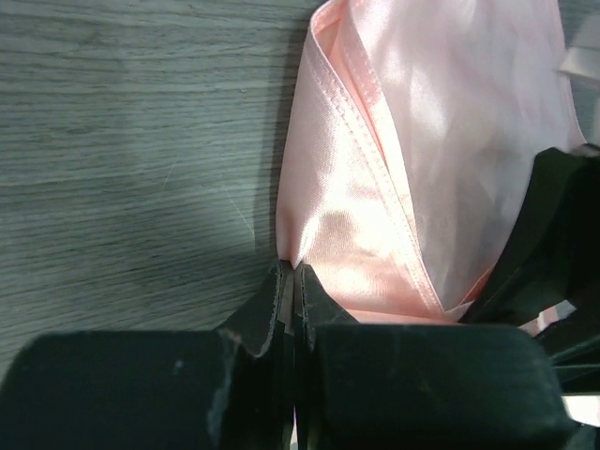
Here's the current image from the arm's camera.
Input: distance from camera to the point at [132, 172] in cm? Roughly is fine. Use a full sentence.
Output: The distance from the camera to the point at [132, 172] is 12 cm.
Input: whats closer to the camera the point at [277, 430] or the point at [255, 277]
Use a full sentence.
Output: When the point at [277, 430] and the point at [255, 277] are compared by distance to the camera, the closer is the point at [277, 430].
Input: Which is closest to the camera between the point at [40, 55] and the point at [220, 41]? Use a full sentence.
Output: Comparing the point at [40, 55] and the point at [220, 41], the smaller distance from the camera belongs to the point at [40, 55].
